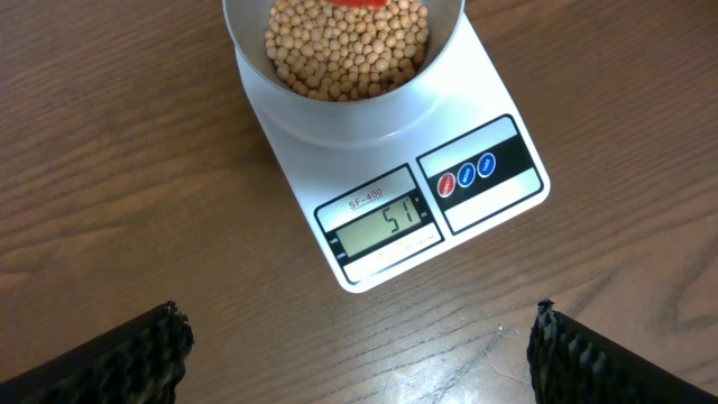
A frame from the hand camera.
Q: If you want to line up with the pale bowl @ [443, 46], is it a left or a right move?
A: right
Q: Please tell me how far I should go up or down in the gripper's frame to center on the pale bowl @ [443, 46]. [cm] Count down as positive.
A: -6.3
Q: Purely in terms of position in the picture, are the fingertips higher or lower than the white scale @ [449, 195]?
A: Lower.
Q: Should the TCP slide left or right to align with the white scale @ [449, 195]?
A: right
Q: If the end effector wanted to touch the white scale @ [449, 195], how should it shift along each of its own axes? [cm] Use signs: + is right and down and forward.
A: (5.6, 2.6, 14.0)
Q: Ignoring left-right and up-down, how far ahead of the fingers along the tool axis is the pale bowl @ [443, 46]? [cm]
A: 12.3
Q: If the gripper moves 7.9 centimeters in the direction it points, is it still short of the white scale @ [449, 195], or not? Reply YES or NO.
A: YES.
